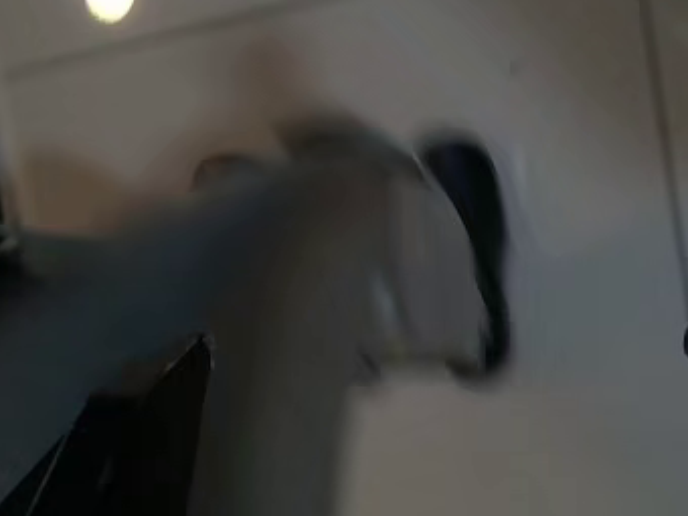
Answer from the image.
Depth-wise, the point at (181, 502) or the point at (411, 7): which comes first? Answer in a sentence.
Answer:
The point at (181, 502) is closer to the camera.
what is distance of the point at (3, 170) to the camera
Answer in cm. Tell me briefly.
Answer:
Approximately 67 centimeters.
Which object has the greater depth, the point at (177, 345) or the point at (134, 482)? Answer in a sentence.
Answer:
The point at (177, 345) is deeper.
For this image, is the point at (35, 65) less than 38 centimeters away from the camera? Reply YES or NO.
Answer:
NO
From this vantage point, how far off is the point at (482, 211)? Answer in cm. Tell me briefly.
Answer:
Roughly 58 centimeters from the viewpoint.
